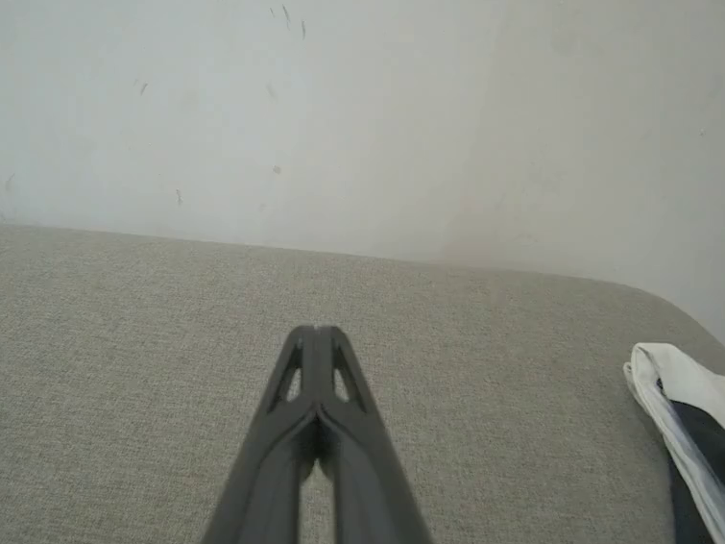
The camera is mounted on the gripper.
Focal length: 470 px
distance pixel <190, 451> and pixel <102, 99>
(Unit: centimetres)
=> About 45.5 centimetres
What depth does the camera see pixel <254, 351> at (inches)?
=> About 12.1 inches
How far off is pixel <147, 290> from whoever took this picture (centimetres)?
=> About 35.6 centimetres
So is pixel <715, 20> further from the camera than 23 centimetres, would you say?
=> Yes
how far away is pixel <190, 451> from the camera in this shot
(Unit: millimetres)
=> About 234 millimetres
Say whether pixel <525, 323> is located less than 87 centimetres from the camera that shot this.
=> Yes
